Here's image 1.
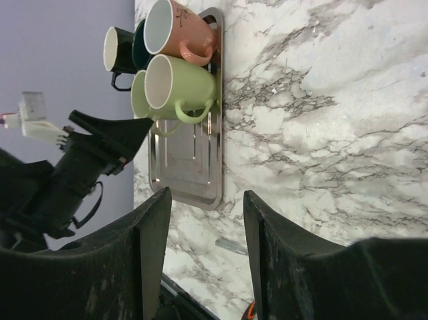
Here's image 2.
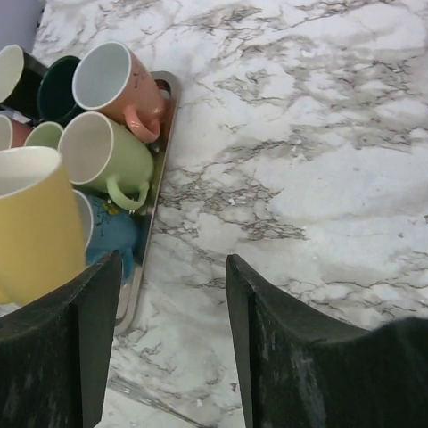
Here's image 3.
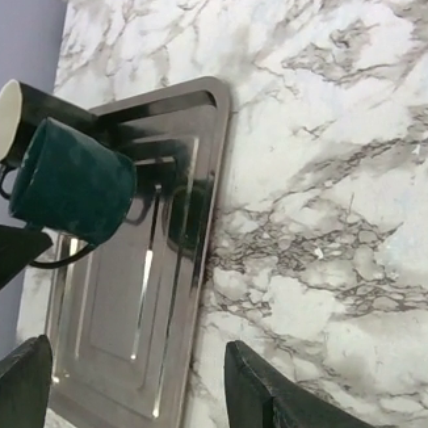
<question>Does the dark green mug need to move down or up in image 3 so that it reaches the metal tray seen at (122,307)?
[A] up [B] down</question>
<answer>[B]</answer>
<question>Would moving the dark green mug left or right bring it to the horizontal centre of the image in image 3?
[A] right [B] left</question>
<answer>[A]</answer>
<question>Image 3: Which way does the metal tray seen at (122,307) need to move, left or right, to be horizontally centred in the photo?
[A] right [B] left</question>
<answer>[A]</answer>
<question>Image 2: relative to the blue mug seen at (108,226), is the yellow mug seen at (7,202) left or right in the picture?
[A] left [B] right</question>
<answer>[A]</answer>
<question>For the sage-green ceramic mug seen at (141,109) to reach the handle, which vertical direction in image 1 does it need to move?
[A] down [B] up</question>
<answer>[B]</answer>
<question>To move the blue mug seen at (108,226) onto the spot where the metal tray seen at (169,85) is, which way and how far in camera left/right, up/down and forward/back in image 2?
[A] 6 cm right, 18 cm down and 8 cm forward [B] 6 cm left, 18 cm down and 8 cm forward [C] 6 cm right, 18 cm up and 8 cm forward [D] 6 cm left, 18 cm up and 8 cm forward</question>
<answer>[C]</answer>
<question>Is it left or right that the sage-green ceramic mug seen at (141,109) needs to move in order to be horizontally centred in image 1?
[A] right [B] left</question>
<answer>[A]</answer>
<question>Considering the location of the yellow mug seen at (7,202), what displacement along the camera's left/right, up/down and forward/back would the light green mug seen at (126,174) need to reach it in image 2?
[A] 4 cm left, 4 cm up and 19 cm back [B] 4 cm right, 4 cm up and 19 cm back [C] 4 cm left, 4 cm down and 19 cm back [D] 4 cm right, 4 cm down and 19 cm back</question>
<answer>[C]</answer>
